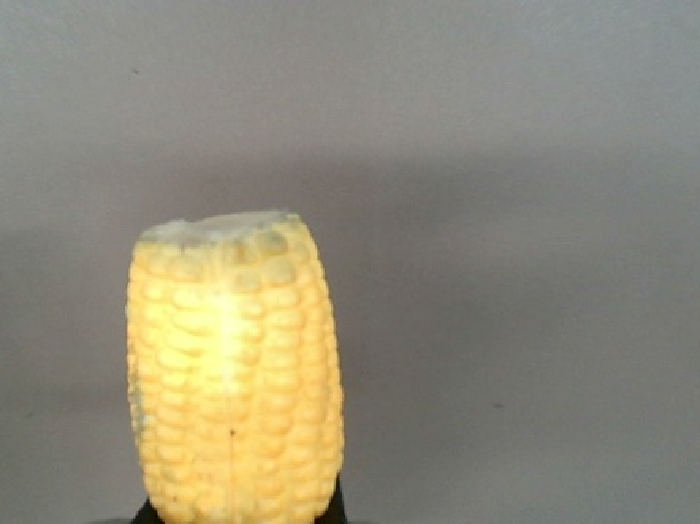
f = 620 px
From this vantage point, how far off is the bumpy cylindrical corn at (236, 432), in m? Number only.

0.113

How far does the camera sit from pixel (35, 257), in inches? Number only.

9.3

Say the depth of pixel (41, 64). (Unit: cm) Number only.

21.9

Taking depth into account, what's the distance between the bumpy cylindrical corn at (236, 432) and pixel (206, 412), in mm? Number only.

7

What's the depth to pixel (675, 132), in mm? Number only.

292

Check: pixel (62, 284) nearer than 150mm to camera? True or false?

false

